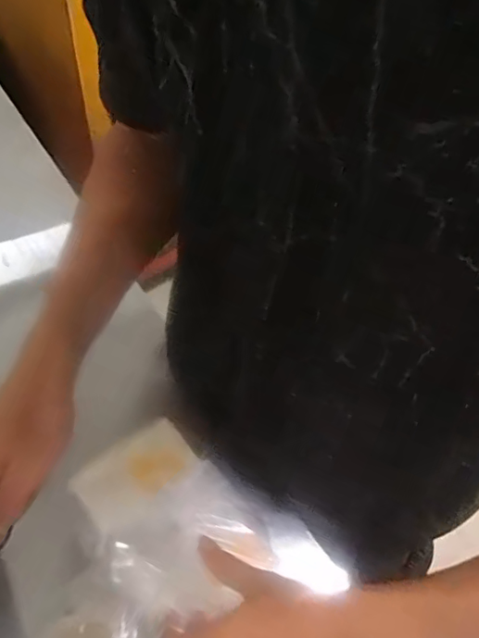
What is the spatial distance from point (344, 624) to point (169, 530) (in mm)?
185

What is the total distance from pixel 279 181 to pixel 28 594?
511 millimetres

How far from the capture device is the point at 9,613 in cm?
56.0

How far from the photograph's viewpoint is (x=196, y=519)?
1.563 feet

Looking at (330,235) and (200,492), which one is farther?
(200,492)

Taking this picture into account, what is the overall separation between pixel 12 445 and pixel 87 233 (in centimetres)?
16.4

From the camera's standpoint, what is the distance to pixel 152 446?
0.518 m

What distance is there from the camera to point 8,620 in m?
0.556

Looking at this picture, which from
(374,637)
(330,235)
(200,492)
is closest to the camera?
(374,637)

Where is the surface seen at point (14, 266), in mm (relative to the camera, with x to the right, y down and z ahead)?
(-276, -64, 648)

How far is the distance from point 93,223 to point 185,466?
0.244 m

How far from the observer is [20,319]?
2.564 feet

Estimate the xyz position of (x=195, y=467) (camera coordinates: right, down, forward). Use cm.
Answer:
(-4.2, 14.1, 51.0)

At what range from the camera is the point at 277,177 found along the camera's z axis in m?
0.418

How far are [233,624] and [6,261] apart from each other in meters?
0.494

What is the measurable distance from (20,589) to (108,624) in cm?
23.4

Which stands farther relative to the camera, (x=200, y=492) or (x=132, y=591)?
(x=200, y=492)

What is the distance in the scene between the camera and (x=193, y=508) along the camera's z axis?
48.1 centimetres

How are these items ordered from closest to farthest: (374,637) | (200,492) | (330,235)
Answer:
(374,637) < (330,235) < (200,492)

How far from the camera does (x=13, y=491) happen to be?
0.327m

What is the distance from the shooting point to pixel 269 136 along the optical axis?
413 mm

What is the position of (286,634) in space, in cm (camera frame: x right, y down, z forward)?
(2.9, 19.5, 33.1)

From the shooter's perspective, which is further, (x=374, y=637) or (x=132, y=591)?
(x=132, y=591)
